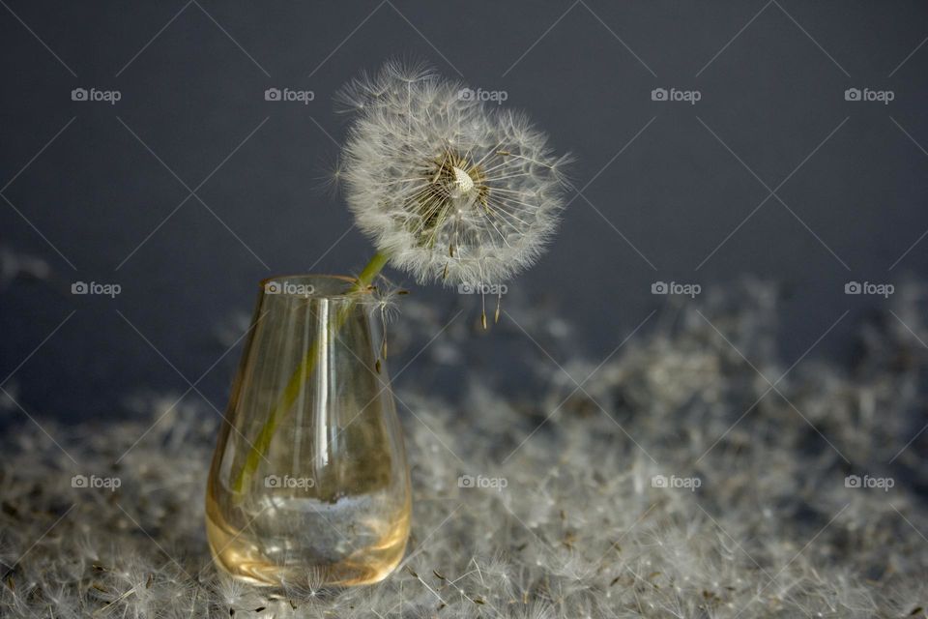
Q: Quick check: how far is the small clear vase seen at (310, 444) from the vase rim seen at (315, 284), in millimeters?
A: 36mm.
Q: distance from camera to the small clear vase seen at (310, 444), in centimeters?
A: 32.5cm.
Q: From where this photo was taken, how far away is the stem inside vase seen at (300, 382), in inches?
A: 12.9in.
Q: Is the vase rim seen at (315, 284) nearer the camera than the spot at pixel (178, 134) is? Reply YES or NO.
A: YES.
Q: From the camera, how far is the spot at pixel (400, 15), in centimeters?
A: 44.8cm.
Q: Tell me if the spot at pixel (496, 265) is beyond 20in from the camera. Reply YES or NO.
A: NO.
